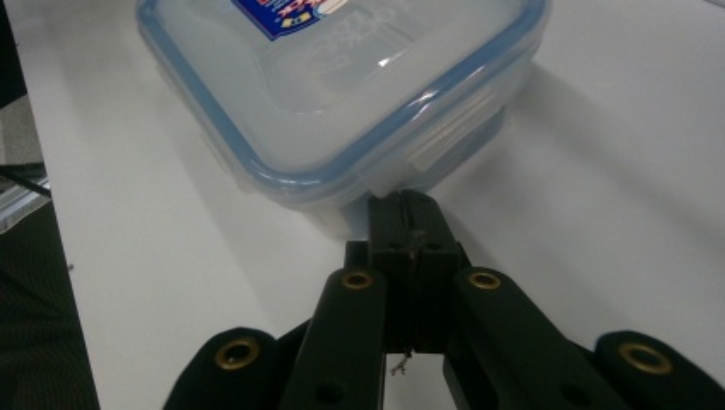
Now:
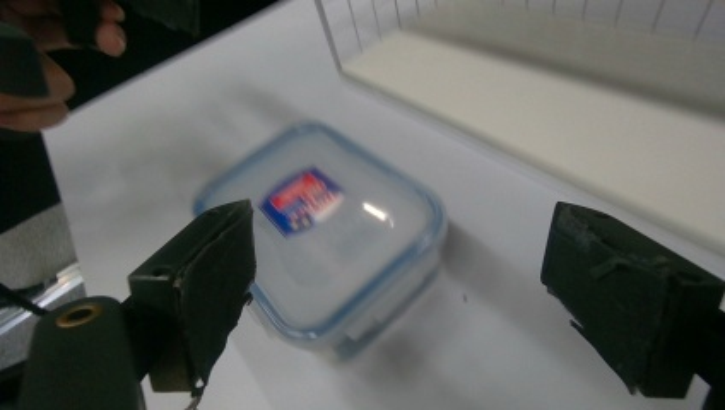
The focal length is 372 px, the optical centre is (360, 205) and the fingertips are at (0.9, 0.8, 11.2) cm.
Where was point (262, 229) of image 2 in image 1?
[230, 26]
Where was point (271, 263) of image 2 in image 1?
[243, 77]
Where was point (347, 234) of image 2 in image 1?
[375, 31]
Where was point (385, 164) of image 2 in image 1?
out of view
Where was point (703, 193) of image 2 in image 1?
out of view
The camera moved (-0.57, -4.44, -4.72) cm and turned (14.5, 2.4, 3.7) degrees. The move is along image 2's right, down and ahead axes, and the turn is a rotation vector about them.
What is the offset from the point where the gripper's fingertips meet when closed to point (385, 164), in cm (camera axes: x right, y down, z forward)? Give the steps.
Same point in image 1: out of view, so can't triangulate
Estimated depth: about 19.0 cm
Right of the camera = (x - centre x) * depth / focal length = (385 - 360) * 19.0 / 372 = 1.3 cm
Down from the camera = (y - centre y) * depth / focal length = (164 - 205) * 19.0 / 372 = -2.1 cm
Offset = (right, down, depth) - fingertips = (1.3, -2.1, 19.0) - (0.9, 0.8, 11.2) = (0.4, -2.9, 7.8) cm
Between the fingers? no
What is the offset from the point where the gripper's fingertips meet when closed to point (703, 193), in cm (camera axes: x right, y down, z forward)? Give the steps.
Same point in image 1: out of view, so can't triangulate
Estimated depth: about 17.8 cm
Right of the camera: about 16.6 cm
Down from the camera: about -0.6 cm
Offset = (right, down, depth) - fingertips = (16.6, -0.6, 17.8) - (0.9, 0.8, 11.2) = (15.7, -1.4, 6.6) cm
Between the fingers? no
